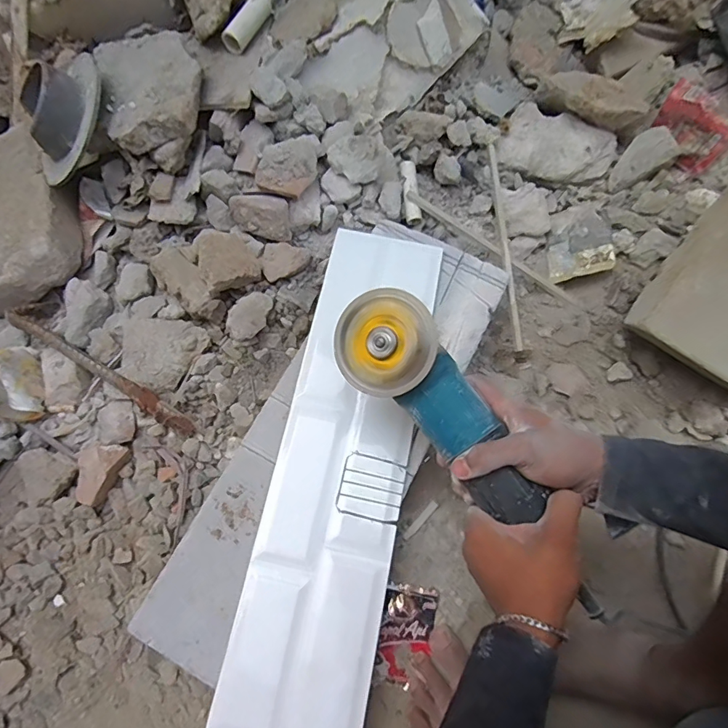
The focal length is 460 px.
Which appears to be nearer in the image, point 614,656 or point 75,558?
point 614,656

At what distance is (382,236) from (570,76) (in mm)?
382

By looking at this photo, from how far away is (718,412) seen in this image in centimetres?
63.1

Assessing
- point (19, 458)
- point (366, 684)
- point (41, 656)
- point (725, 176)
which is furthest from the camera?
point (725, 176)

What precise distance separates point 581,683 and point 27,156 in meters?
0.99

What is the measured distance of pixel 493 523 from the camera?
411 mm

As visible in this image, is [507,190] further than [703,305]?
Yes

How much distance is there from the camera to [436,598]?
546 mm

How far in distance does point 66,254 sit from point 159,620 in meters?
0.52

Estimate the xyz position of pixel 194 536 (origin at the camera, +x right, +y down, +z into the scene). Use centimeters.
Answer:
(-18.9, 19.2, 49.1)

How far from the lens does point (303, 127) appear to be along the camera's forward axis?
2.114 feet

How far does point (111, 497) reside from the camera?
57.7 centimetres

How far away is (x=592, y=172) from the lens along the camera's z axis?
705 millimetres

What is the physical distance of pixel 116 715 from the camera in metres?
0.48

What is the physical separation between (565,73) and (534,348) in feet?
1.35

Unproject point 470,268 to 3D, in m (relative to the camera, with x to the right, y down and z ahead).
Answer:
(0.142, -0.129, 0.639)

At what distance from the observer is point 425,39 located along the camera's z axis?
2.174 feet

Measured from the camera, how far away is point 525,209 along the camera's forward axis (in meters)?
0.69

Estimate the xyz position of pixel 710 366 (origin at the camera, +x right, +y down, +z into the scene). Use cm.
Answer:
(41.8, 0.4, 58.5)

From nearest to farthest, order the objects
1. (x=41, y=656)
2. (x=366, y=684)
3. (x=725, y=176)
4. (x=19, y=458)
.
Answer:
(x=366, y=684) < (x=41, y=656) < (x=19, y=458) < (x=725, y=176)

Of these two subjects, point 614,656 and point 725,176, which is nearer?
point 614,656

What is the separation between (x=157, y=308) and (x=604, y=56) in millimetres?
749

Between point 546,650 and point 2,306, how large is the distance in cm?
77.9
